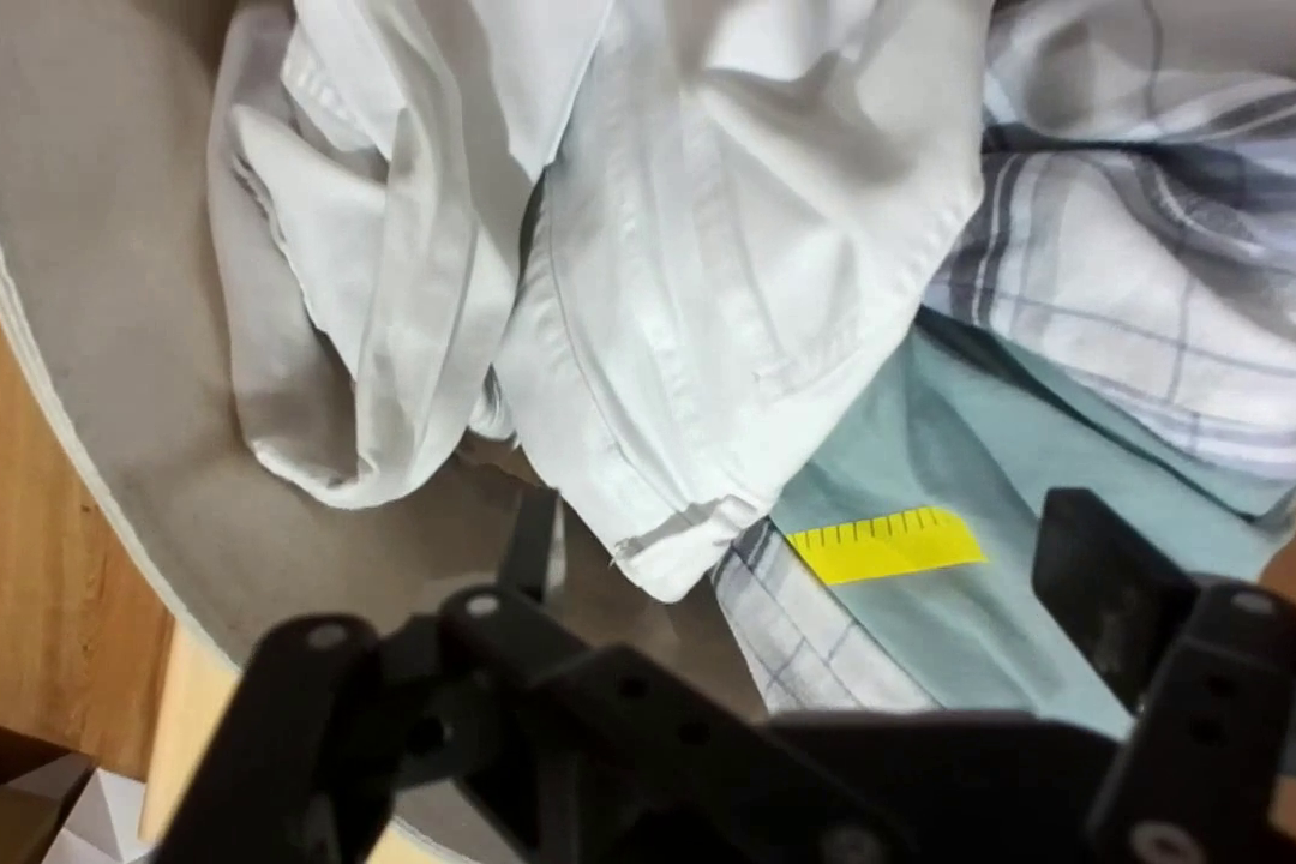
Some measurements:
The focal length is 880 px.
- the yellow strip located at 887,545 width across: 19 mm
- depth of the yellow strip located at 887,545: 269 mm
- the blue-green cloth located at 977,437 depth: 247 mm
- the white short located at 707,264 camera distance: 254 mm
